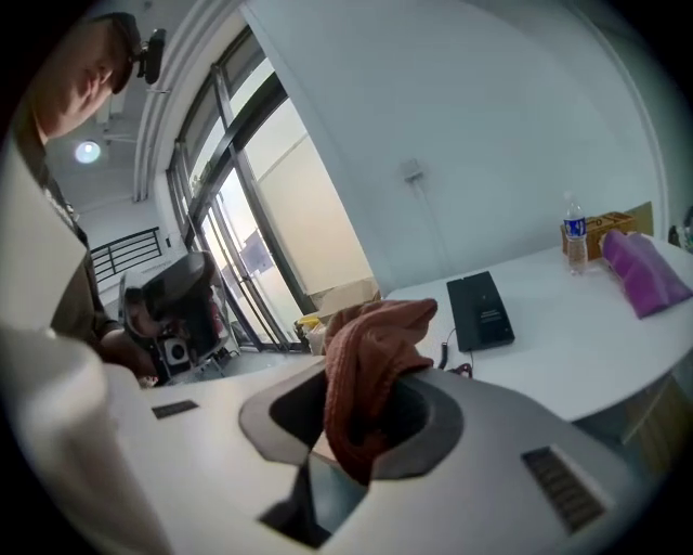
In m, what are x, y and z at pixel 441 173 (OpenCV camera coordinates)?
(0.383, -0.438, 0.572)

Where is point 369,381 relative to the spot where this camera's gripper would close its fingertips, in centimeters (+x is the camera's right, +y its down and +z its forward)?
(1.7, 0.1, -3.1)

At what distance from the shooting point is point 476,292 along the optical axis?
327 mm

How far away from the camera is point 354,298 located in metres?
0.748

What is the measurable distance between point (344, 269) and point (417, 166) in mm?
880

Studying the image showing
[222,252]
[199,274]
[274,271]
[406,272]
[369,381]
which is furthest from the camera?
[222,252]

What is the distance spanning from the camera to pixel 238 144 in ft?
3.949

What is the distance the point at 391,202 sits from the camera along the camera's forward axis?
699 mm

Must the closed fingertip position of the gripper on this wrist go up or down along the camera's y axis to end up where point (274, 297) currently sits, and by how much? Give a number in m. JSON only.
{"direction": "down", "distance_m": 0.181}

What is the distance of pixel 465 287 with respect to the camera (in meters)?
0.352

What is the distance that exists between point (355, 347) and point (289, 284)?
1568mm

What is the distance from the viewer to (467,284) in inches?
13.95

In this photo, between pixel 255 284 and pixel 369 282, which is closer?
pixel 369 282

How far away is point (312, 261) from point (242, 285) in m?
1.234

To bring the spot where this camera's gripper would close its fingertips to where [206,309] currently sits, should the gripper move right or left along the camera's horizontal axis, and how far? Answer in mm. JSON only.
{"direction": "left", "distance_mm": 141}

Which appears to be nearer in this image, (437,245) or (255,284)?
(437,245)

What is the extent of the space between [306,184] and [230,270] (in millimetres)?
1654

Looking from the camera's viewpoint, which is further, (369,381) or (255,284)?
(255,284)

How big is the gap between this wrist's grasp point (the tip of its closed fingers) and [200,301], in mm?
147

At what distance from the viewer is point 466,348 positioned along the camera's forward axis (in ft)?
0.914

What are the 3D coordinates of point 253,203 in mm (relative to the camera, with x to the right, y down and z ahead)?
(-913, -700, 1331)

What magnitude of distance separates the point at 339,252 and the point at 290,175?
2.516 ft

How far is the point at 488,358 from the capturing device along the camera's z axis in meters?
0.245

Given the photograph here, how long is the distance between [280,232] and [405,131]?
126.8 cm

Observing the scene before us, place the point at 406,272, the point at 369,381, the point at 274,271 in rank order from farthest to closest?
the point at 274,271, the point at 406,272, the point at 369,381

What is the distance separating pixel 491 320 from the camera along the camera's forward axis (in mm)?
270

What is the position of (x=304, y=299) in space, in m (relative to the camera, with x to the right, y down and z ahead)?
(-0.451, 0.219, 1.559)
